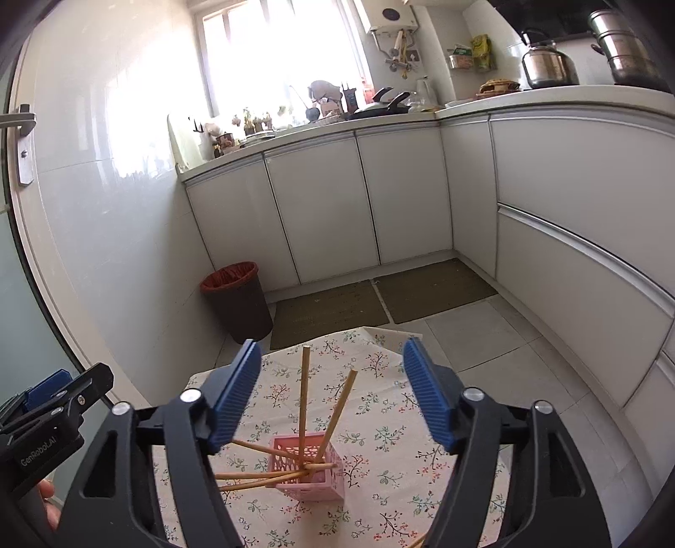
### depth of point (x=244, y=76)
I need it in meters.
1.313 m

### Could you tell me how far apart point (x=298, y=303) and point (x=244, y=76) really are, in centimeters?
157.6 cm

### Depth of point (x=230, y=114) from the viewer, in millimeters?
1379 mm

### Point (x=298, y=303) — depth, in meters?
1.283 m

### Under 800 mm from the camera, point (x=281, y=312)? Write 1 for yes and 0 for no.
0

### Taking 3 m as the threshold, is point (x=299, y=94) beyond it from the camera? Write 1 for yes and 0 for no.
0

